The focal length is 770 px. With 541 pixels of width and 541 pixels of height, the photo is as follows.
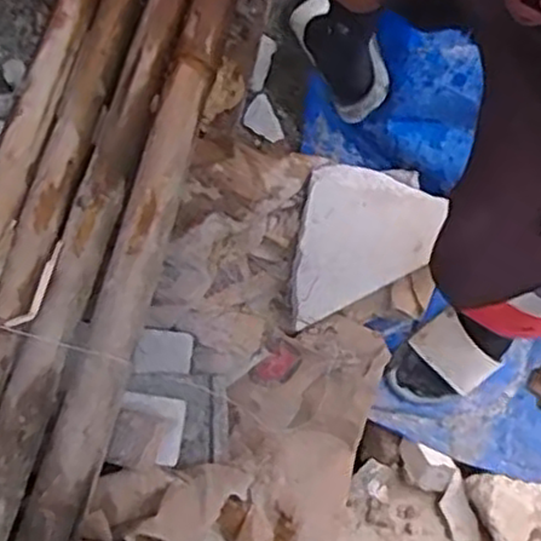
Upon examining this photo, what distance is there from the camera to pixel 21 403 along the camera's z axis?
0.761 metres

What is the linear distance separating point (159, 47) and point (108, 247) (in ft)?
0.789

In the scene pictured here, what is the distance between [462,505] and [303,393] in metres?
0.262

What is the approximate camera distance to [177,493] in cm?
85.8

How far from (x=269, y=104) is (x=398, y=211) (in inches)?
10.47

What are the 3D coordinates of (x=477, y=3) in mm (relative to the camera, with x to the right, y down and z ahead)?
(168, -217, 627)

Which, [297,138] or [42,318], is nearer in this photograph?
[42,318]

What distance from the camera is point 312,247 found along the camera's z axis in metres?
1.092

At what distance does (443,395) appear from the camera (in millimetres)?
1111

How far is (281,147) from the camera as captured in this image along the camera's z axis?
3.857ft

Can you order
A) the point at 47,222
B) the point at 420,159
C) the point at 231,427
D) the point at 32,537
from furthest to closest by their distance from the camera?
1. the point at 420,159
2. the point at 231,427
3. the point at 47,222
4. the point at 32,537

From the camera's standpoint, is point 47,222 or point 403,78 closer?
point 47,222

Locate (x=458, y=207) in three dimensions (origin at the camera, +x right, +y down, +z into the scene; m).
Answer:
(0.186, -0.063, 0.773)

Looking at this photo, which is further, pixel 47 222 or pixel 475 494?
pixel 475 494

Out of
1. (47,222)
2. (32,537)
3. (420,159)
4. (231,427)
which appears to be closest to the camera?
(32,537)

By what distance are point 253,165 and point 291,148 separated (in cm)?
11.5

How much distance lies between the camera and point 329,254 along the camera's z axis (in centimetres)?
109.3

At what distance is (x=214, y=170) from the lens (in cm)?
106.0

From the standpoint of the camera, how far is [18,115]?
2.712 ft

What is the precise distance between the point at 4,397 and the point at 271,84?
0.658 m

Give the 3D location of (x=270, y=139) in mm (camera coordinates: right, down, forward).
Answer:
(0, -202, 1189)

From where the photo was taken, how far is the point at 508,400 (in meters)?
1.140

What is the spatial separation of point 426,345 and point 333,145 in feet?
1.101
